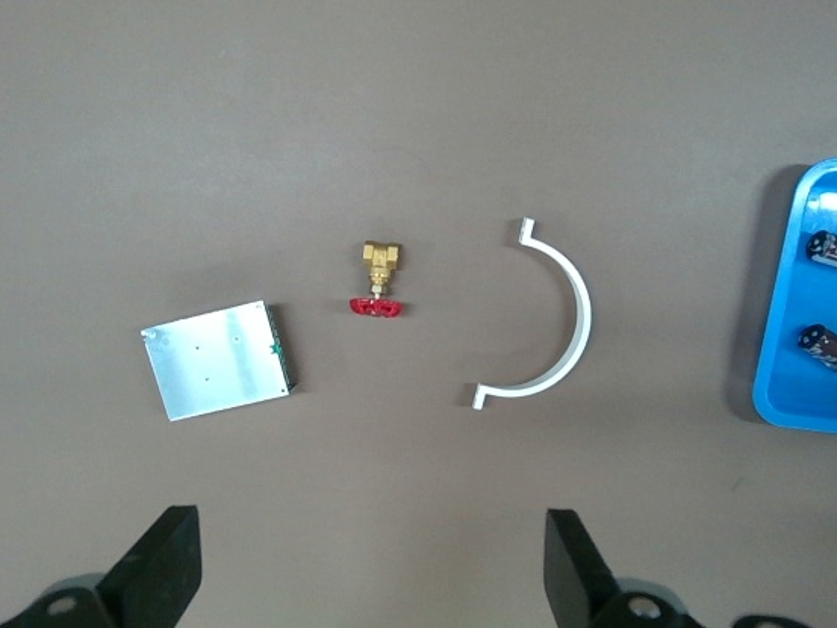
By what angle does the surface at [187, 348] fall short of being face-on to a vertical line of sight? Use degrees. 0
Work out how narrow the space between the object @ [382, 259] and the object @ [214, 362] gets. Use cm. 10.1
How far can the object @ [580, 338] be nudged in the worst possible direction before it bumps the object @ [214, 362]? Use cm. 18.3
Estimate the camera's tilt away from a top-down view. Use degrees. 8
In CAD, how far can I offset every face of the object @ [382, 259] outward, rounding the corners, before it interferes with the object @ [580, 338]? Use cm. 11.3
